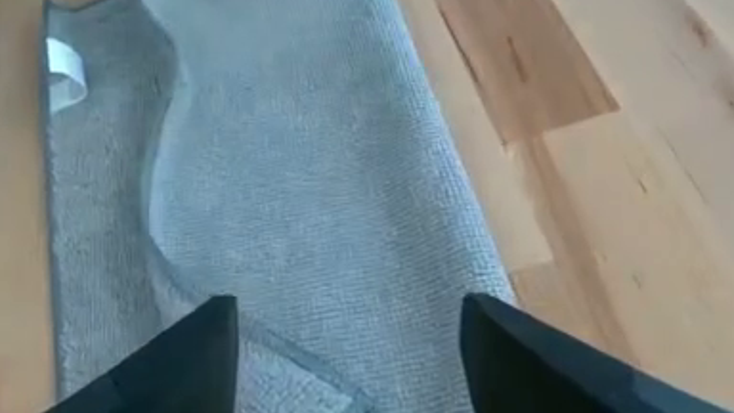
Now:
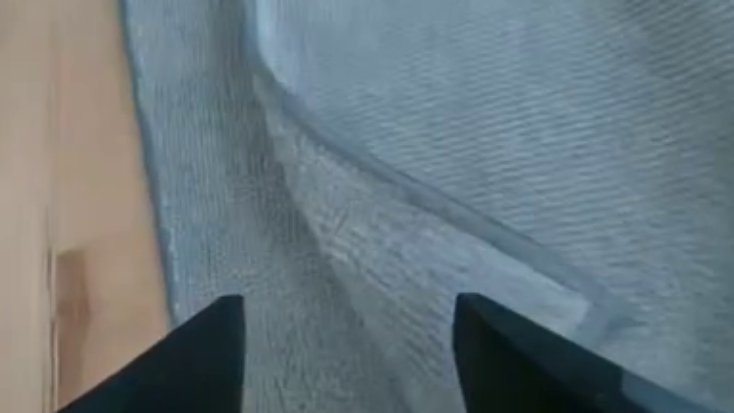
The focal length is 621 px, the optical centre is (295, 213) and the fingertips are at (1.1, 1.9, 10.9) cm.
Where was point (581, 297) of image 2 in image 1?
[345, 395]
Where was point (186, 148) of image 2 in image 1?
[87, 287]
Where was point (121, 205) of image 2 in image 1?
[26, 330]
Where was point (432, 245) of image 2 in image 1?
[256, 362]
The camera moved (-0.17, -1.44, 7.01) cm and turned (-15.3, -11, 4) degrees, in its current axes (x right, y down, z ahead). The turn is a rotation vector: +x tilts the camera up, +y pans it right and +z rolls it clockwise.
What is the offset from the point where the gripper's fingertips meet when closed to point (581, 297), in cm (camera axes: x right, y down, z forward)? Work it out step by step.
In image 1: (345, 395)
Lens distortion: small
Without the rotation = (345, 395) rotated by (15.3, 11, -4) degrees = (471, 219)
Shift in x = 471 - 581 = -110 px
Pixels from centre = 471 - 295 = 176 px
Depth = (focal length × move right - pixels from centre × move ahead) / shift = (621 × (-0.17) - 176 × 7.01) / (-110) = (-105.57 - 1233.76) / (-110) = -1339.33 / (-110) = 12.2 cm
Right of the camera = (x - centre x) × depth / focal length = (581 - 295) × 12.2 / 621 = 5.6 cm
Down from the camera = (y - centre y) × depth / focal length = (297 - 213) × 12.2 / 621 = 1.7 cm
From the fingertips = (right, down, depth) - fingertips = (5.6, 1.7, 12.2) - (1.1, 1.9, 10.9) = (4.5, -0.2, 1.3) cm
Is that point where the fingertips would close? maybe
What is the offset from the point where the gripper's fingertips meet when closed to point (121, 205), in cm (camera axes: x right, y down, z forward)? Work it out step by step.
In image 1: (26, 330)
Lens distortion: small
Without the rotation = (26, 330) rotated by (15.3, 11, -4) degrees = (164, 174)
Shift in x = 164 - 121 = 43 px
Pixels from centre = 164 - 295 = -131 px
Depth = (focal length × move right - pixels from centre × move ahead) / shift = (621 × (-0.17) - (-131) × 7.01) / 43 = (-105.57 - (-918.31)) / 43 = 812.74 / 43 = 18.9 cm
Right of the camera = (x - centre x) × depth / focal length = (121 - 295) × 18.9 / 621 = -5.3 cm
Down from the camera = (y - centre y) × depth / focal length = (205 - 213) × 18.9 / 621 = -0.2 cm
From the fingertips = (right, down, depth) - fingertips = (-5.3, -0.2, 18.9) - (1.1, 1.9, 10.9) = (-6.4, -2.1, 8.0) cm
Is that point where the fingertips would close? no
